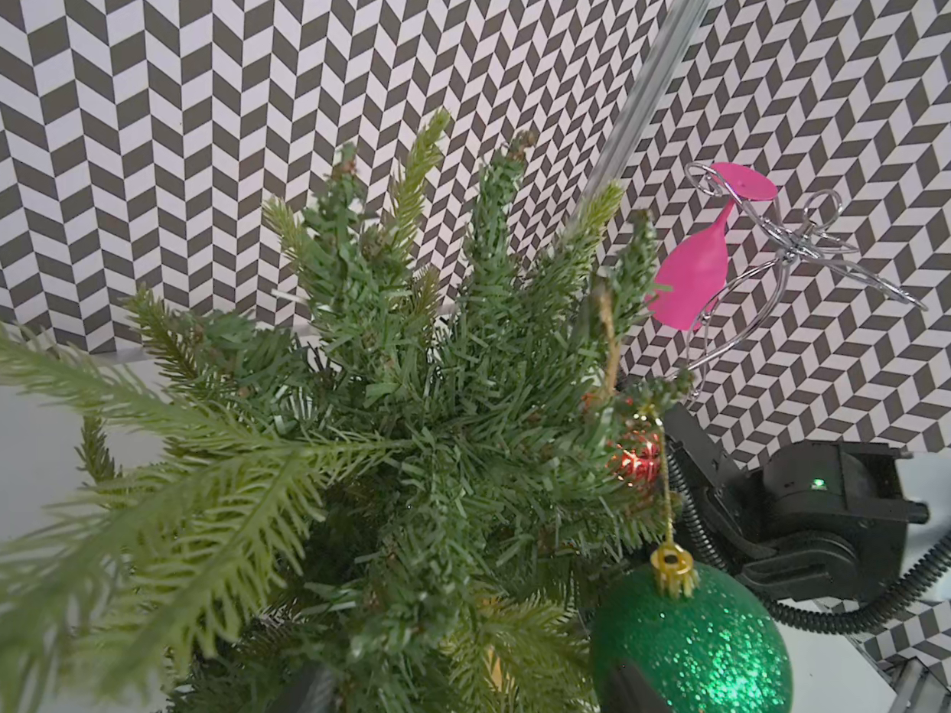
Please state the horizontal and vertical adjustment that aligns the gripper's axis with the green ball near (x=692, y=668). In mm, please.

The gripper should go 73 mm to the right and 46 mm down.

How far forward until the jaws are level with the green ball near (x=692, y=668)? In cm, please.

About 3.3 cm along the axis.

